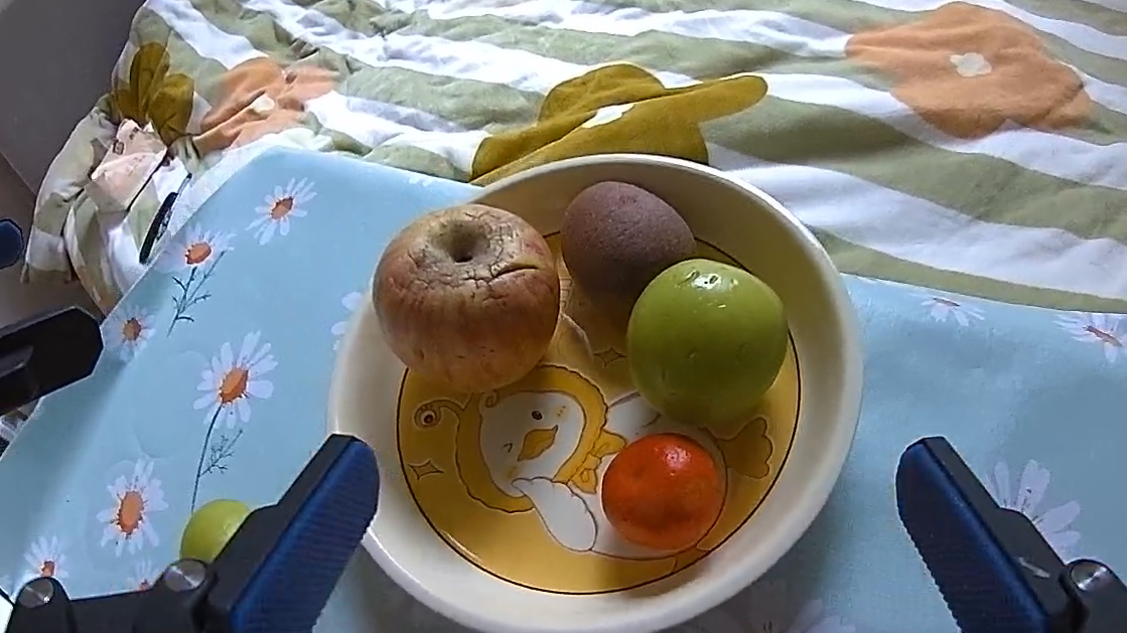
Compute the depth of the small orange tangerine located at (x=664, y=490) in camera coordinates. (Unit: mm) 176 mm.
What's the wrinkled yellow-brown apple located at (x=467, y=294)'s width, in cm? 6.9 cm.
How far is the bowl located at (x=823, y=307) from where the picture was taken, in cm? 21.4 cm.
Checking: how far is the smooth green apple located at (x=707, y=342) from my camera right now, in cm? 18.9 cm.
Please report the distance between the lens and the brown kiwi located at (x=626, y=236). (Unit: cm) 23.5 cm.
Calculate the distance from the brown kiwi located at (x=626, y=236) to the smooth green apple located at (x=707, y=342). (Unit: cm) 6.3 cm.
